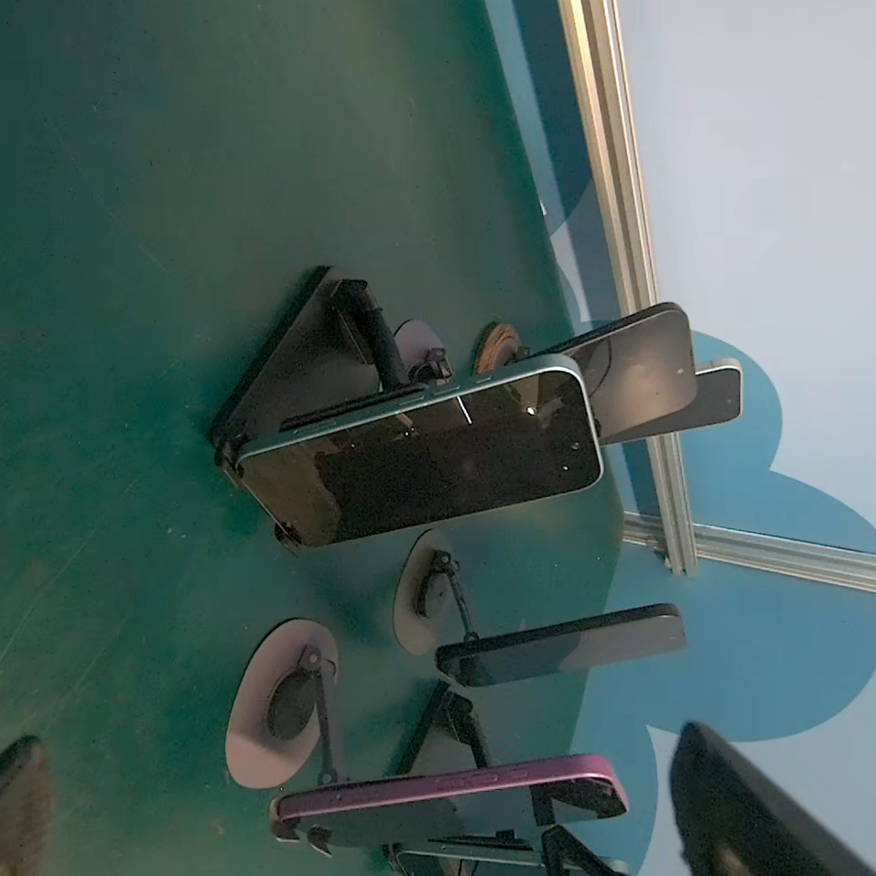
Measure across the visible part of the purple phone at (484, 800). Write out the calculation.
True size ≈ 15.2 cm
Opposite edges: (273, 827), (620, 784)
Size in pixels = √((620 - 273)² + (827 - 784)²) = 350 px
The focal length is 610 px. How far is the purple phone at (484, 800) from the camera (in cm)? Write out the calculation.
Distance from the camera = focal length · true size / size in pixels = 610 · 15.2 / 350 = 26.5 cm
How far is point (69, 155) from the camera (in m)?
0.216
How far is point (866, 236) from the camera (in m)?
0.484
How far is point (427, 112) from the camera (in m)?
0.400
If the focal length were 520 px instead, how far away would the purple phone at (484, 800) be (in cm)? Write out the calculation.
Distance from the camera = focal length · true size / size in pixels = 520 · 15.2 / 350 = 22.6 cm
